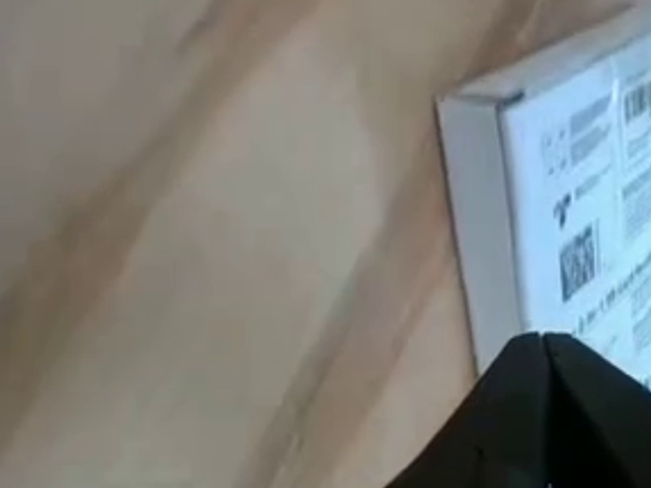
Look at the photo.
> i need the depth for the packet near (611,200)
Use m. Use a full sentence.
The camera is separated from the packet near (611,200) by 0.151 m.
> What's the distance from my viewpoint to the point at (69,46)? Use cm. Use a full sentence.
In camera coordinates, the point at (69,46) has a depth of 8.9 cm.
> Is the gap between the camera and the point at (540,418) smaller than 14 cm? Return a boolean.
True
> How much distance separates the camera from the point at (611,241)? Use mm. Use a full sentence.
From the viewpoint of this photo, the point at (611,241) is 155 mm away.
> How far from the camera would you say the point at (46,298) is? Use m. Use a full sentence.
From where the picture was taken, the point at (46,298) is about 0.094 m away.
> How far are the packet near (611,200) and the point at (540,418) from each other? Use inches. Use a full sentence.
The vector from the packet near (611,200) to the point at (540,418) has a length of 3.5 in.
